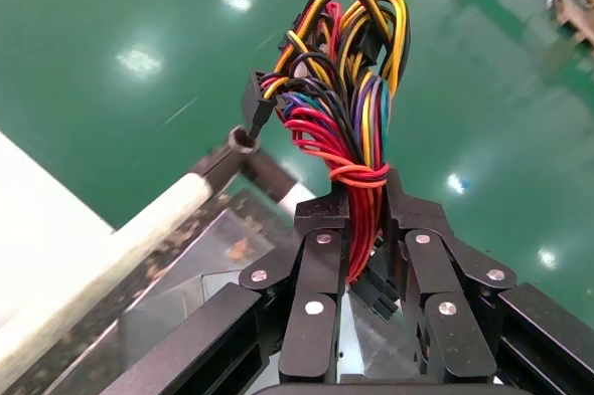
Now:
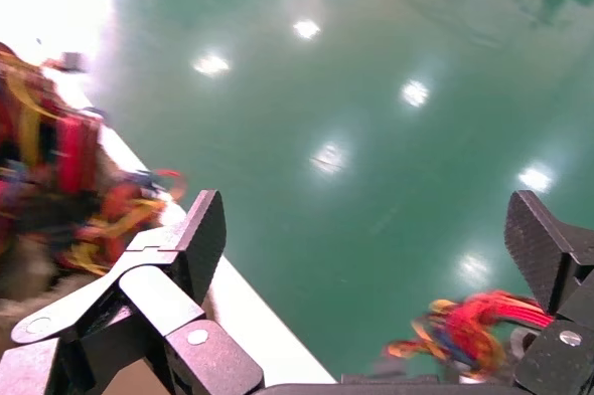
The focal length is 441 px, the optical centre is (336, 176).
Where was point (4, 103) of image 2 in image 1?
out of view
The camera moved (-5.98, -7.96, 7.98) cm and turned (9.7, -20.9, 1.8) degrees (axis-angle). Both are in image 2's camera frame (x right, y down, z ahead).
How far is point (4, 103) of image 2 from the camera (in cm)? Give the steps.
Same point in image 1: out of view, so can't triangulate
Estimated depth ≈ 34.4 cm
